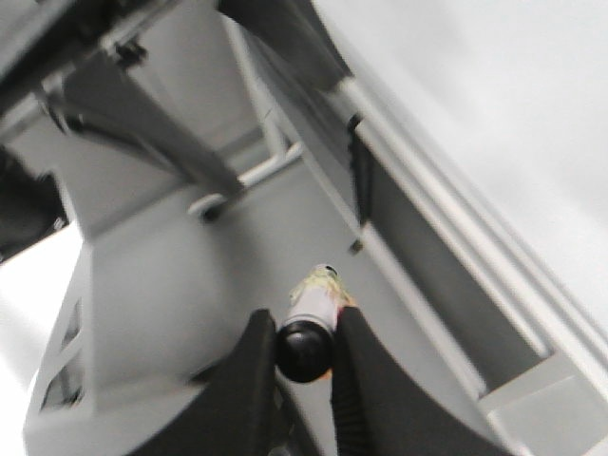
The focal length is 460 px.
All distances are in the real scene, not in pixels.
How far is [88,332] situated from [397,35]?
0.463 meters

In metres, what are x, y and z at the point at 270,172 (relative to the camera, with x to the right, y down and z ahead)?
(-0.107, -0.130, 1.320)

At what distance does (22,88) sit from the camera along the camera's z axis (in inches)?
6.35

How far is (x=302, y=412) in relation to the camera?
107.5 cm

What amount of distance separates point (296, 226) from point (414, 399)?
48.15 inches

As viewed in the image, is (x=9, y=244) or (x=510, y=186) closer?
(x=510, y=186)

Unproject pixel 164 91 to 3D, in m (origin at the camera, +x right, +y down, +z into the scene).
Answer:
(-0.319, -0.281, 1.041)

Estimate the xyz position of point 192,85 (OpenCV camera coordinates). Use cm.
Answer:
(-26.4, -30.4, 106.8)

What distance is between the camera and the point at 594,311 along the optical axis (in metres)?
0.291

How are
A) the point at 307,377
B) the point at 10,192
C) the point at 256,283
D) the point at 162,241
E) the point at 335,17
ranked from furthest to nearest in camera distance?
the point at 162,241, the point at 256,283, the point at 10,192, the point at 335,17, the point at 307,377

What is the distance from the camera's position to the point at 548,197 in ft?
0.881

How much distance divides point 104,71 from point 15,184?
337mm

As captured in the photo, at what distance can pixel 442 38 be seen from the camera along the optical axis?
0.927 feet

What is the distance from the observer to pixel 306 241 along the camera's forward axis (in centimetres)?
127.2

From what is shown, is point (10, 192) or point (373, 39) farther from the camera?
point (10, 192)

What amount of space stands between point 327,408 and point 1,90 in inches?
41.14

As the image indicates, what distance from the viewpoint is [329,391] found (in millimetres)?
1088

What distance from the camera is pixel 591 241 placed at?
256 millimetres

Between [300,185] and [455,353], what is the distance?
2.541 feet

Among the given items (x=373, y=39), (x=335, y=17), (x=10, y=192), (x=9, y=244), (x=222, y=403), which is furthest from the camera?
(x=9, y=244)

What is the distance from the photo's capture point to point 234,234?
1316 millimetres

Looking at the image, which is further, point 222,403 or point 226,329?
point 226,329

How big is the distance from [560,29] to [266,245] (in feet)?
3.660
